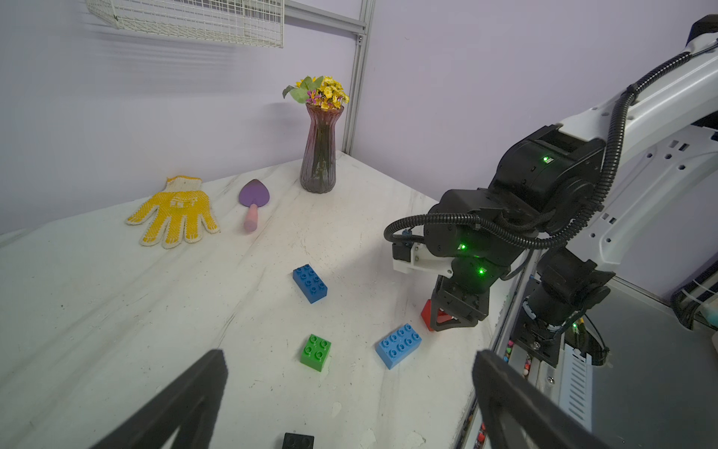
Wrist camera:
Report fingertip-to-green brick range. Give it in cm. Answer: 27.8 cm in a straight line.
